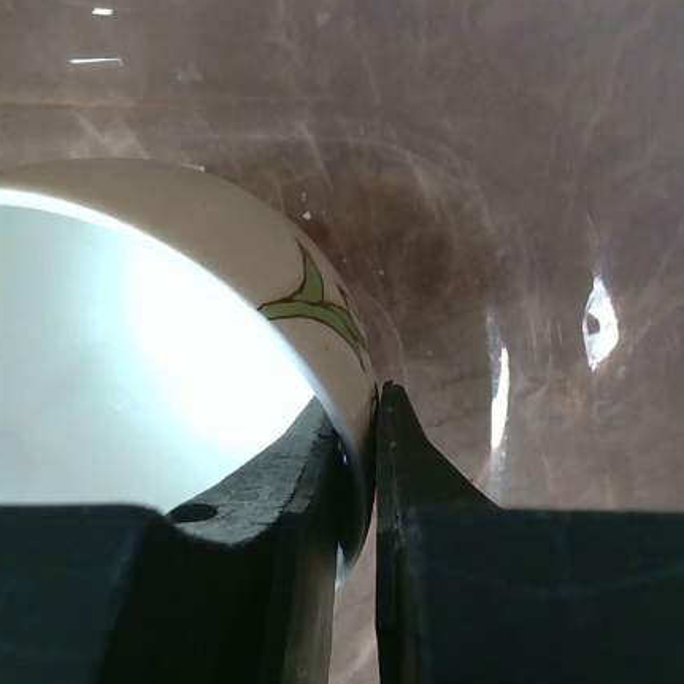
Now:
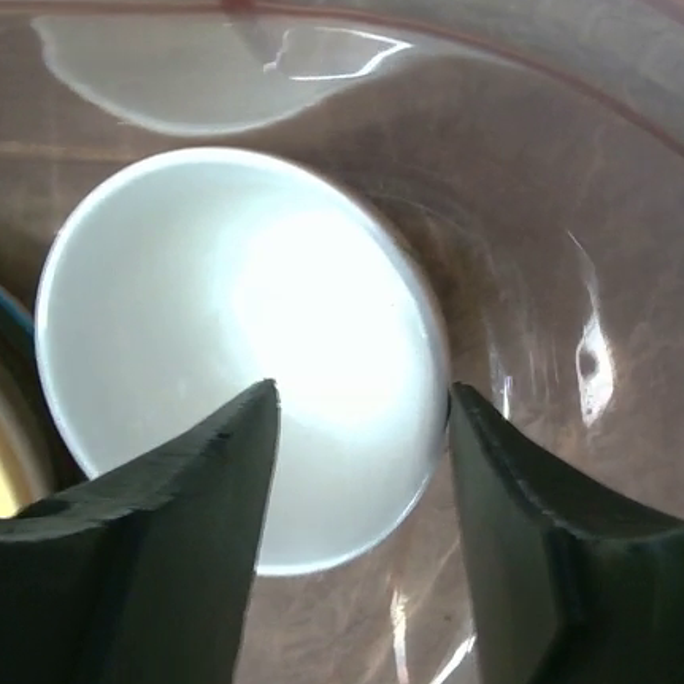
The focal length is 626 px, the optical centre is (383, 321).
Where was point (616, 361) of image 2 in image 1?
[625, 323]
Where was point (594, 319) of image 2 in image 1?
[601, 278]
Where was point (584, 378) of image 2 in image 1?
[591, 343]
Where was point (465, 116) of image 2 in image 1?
[457, 48]
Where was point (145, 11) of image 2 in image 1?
out of view
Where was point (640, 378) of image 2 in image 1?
[651, 342]
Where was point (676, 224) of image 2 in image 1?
out of view
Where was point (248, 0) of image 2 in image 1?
out of view
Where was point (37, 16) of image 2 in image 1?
out of view
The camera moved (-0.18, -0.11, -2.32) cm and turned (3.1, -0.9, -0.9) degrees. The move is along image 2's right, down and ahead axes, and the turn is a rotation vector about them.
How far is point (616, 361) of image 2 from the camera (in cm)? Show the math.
Same point in image 1: (625, 323)
Lens distortion: small
Without the rotation = (625, 323) rotated by (-3.1, 0.9, 0.9) degrees = (636, 361)
Disparity in x = 636 - 616 = 20 px
Pixels from centre = 636 - 383 = 253 px
Depth = (focal length * move right - pixels from centre * move ahead) / disparity = (626 * (-0.18) - 253 * (-2.32)) / 20 = (-112.68 - (-586.96)) / 20 = 474.28 / 20 = 23.7 cm
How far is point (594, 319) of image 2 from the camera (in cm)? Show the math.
Same point in image 1: (601, 278)
Lens distortion: small
Without the rotation = (601, 278) rotated by (-3.1, 0.9, 0.9) degrees = (612, 315)
Disparity in x = 612 - 594 = 18 px
Pixels from centre = 612 - 383 = 229 px
Depth = (focal length * move right - pixels from centre * move ahead) / disparity = (626 * (-0.18) - 229 * (-2.32)) / 18 = (-112.68 - (-531.28)) / 18 = 418.6 / 18 = 23.3 cm
